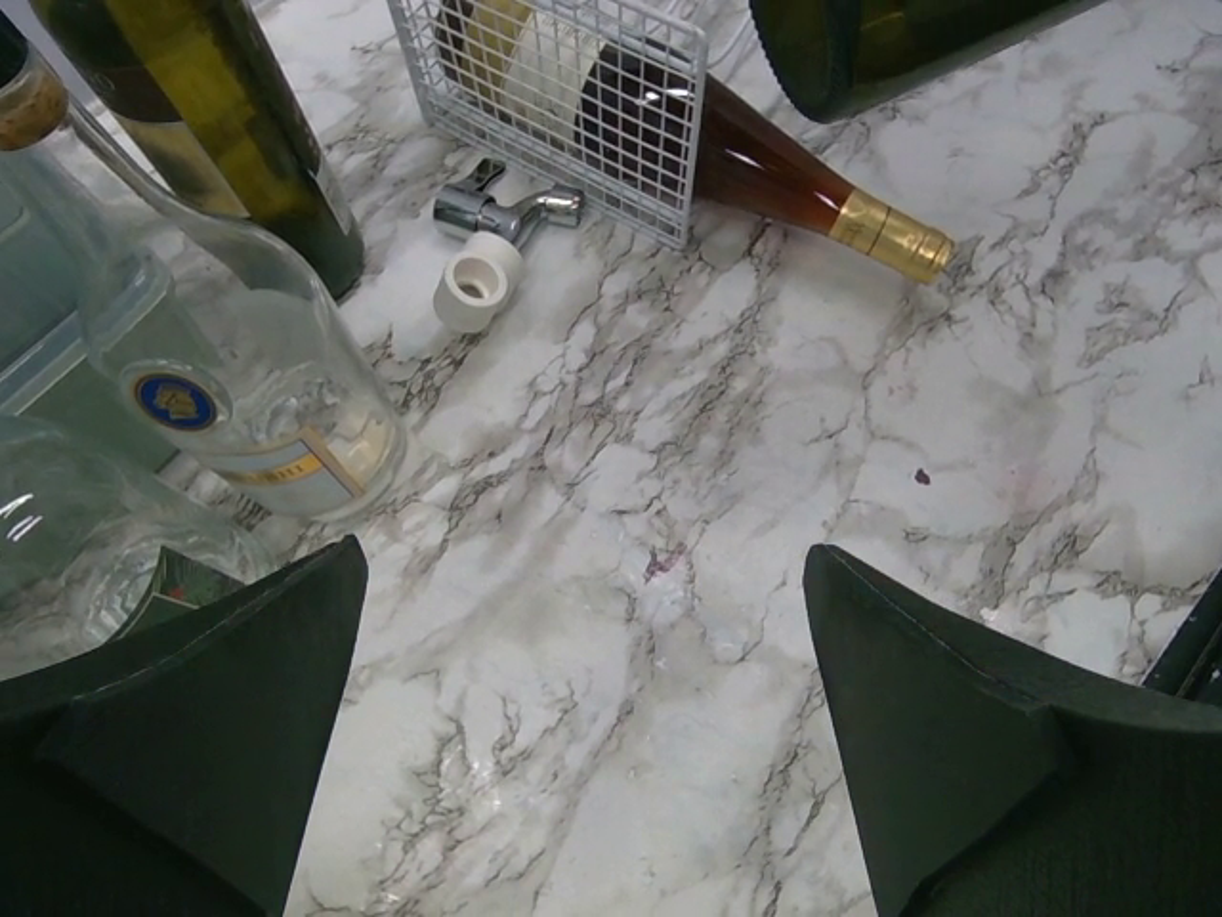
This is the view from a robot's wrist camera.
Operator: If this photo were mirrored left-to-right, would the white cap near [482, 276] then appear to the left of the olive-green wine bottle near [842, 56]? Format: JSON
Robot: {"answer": "no"}
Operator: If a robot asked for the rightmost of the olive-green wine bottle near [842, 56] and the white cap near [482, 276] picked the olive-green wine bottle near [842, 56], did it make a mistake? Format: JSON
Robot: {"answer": "no"}
